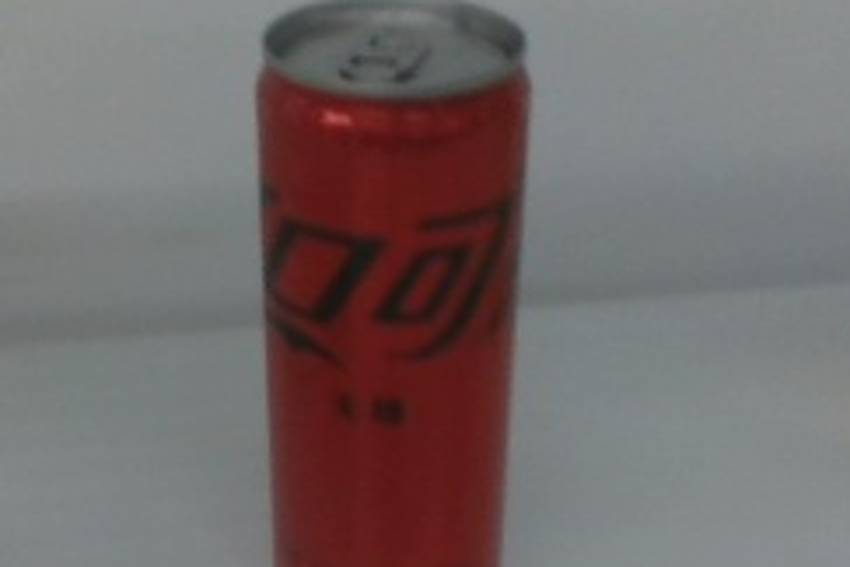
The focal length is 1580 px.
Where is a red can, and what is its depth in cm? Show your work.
Location: (397, 330)
Edge pixels: (266, 324), (510, 336)
Size in the image = √((510 - 266)² + (336 - 324)²) = 244 px
Physical size ≈ 5.2 cm
Distance from the camera = focal length × physical size / size in the image = 1580 × 5.2 / 244 = 33.7 cm
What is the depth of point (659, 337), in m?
0.512
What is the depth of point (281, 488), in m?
0.364
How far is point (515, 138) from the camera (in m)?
0.313
